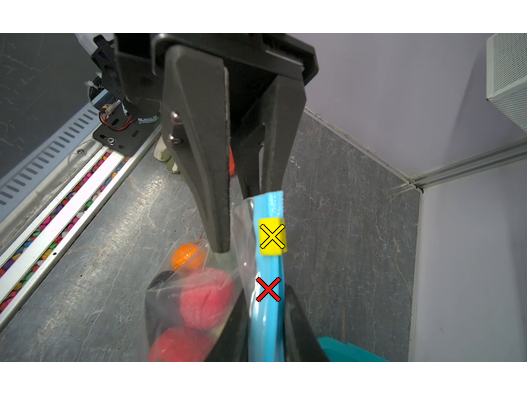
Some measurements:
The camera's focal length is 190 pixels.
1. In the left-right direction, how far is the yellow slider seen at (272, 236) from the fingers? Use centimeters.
0.4cm to the right to line up with the yellow slider seen at (272, 236).
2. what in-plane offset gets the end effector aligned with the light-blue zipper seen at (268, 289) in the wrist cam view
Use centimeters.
Approximately 0.2cm to the right and 1.9cm up.
